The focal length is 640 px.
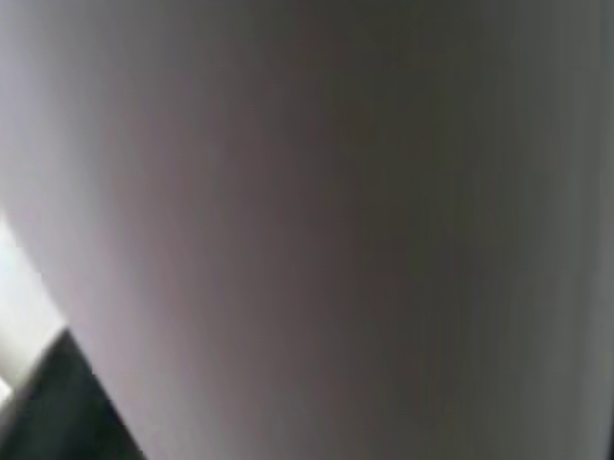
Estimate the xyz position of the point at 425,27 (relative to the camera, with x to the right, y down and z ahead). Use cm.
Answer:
(0.7, -1.3, 4.0)

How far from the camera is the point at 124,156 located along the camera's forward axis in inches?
1.80

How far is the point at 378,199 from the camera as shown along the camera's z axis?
1.79 inches

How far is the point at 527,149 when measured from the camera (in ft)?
0.150

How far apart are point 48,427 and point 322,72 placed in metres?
0.045

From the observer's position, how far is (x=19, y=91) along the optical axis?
0.046 meters

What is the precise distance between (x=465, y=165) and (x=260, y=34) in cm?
1.7

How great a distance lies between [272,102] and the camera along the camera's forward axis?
4.2cm

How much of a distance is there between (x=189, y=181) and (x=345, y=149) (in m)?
0.011

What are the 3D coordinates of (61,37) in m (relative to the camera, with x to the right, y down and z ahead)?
(-0.016, -0.013, 0.042)

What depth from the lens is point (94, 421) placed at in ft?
0.208

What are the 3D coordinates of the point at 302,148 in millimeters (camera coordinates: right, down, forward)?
(0, -6, 44)

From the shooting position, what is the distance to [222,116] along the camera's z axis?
43mm

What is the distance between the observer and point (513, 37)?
42mm

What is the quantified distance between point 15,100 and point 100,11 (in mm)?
11

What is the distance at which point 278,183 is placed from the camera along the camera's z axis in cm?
4.5
